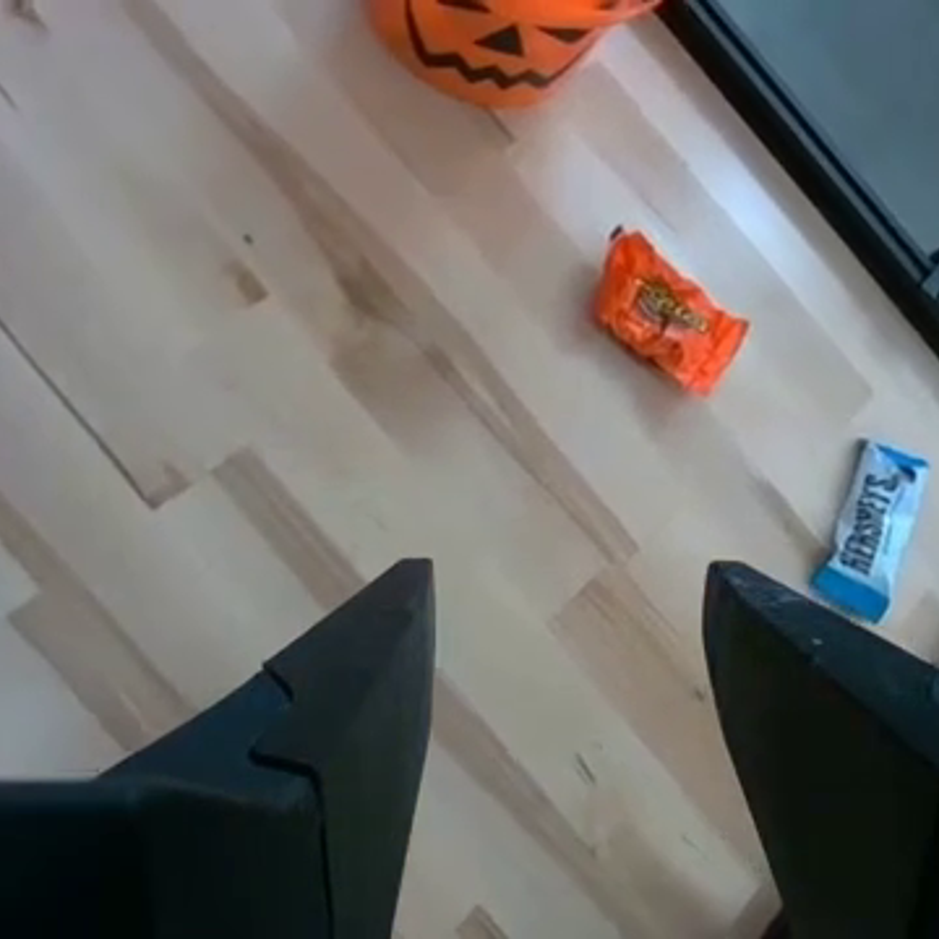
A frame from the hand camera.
> distance left right from fingers to the light blue candy at (872, 528)? Use a full sentence.
The off-center distance of the light blue candy at (872, 528) from the gripper centerline is 156 mm to the right.
> From the wrist camera view, how far is the orange-red candy at (671, 311) from the fingertips? Use a full sentence.
The gap from the gripper tips to the orange-red candy at (671, 311) is around 297 mm.
> How far into the scene is the light blue candy at (872, 528), counting from the camera? Use a full sentence.
From the viewpoint of this photo, the light blue candy at (872, 528) is 390 mm away.
